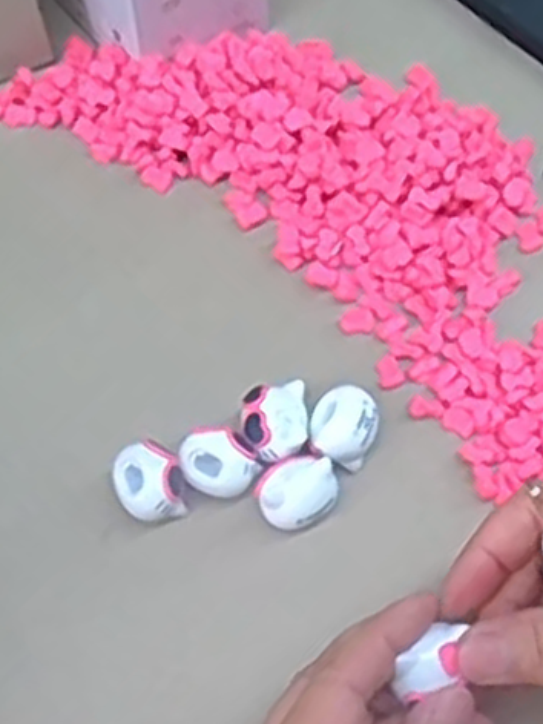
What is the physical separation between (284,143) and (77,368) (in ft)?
0.384

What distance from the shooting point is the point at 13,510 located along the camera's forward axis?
0.361 meters

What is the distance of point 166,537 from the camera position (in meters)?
0.353

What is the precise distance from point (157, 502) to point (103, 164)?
6.03 inches

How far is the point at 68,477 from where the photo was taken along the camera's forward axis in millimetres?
364

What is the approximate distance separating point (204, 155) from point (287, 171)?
0.113 ft

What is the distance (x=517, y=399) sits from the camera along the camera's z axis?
0.365 m

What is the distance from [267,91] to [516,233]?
0.113 m

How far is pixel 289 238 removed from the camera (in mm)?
402

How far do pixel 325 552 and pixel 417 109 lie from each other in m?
0.189

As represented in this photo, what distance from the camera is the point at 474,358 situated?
374 millimetres

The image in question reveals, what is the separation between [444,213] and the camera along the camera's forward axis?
1.310 feet

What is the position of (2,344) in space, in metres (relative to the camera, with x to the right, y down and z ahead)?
(-0.096, -0.006, 0.394)

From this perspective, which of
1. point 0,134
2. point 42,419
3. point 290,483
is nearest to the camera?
point 290,483

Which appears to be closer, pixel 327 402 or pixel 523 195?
pixel 327 402

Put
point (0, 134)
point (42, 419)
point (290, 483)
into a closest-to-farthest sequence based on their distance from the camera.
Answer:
1. point (290, 483)
2. point (42, 419)
3. point (0, 134)

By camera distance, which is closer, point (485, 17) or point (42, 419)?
point (42, 419)

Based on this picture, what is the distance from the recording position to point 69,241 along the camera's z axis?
416 millimetres

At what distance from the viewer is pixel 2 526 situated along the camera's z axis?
359 millimetres

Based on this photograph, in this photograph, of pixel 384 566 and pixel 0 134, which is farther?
pixel 0 134

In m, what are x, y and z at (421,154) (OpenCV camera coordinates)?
(0.057, -0.078, 0.402)

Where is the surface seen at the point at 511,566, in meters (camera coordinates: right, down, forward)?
(0.068, 0.058, 0.297)

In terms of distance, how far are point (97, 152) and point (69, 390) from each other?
105 mm
